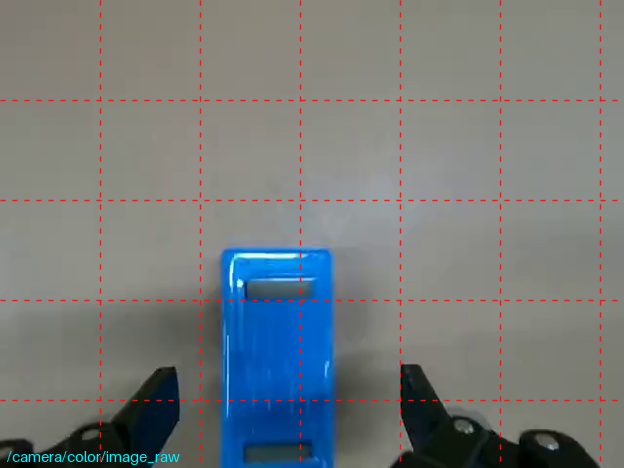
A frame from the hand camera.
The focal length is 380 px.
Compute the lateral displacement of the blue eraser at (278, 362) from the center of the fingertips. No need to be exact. 7 mm to the left, more or less.
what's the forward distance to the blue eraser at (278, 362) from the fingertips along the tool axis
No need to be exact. 12 mm or so.
